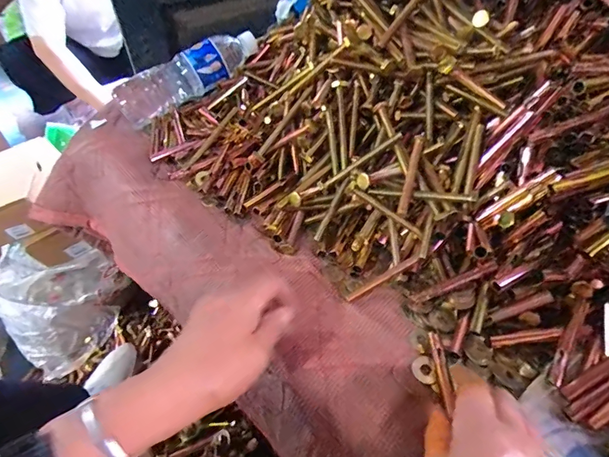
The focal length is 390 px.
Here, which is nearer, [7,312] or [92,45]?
[7,312]

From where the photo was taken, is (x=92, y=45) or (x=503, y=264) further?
(x=92, y=45)

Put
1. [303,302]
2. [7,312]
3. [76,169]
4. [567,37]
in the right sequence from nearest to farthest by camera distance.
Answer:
[303,302], [567,37], [76,169], [7,312]

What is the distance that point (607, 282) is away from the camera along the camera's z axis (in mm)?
346

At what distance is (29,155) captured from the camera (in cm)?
73.9

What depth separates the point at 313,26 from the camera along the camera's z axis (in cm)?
46.3

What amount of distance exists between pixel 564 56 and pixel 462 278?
25.0 centimetres

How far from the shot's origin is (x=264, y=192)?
1.517ft

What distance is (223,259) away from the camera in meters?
0.42

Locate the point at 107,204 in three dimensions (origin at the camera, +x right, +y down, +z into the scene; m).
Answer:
(-0.263, -0.031, 0.515)

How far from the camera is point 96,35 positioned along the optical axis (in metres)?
1.06

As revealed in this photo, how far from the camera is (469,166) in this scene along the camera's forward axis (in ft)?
1.34

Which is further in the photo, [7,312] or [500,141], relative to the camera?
[7,312]

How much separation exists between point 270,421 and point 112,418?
0.496 ft

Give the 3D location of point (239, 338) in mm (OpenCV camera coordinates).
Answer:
(-46, 77, 271)

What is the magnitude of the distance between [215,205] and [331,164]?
148mm

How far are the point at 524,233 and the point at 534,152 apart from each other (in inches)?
3.39

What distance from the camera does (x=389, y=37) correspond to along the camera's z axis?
415 mm

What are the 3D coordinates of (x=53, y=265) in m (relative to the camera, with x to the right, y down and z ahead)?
(-0.469, 0.069, 0.724)

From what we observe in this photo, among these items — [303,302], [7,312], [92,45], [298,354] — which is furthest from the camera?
[92,45]

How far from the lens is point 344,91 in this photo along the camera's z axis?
457 mm

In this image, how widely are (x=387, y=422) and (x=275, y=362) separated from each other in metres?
0.11

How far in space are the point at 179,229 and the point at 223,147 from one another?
0.13m
